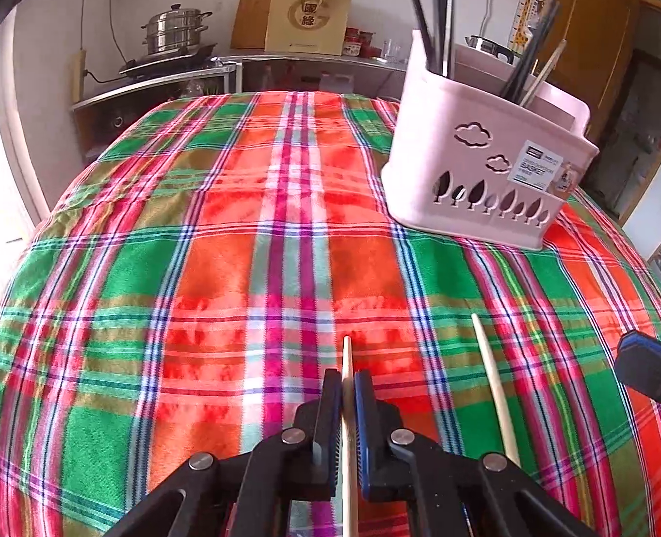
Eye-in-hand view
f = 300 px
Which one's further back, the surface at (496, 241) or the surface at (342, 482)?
The surface at (496, 241).

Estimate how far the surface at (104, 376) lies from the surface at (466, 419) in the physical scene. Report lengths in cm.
17.6 centimeters.

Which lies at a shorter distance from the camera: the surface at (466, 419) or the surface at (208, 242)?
The surface at (466, 419).

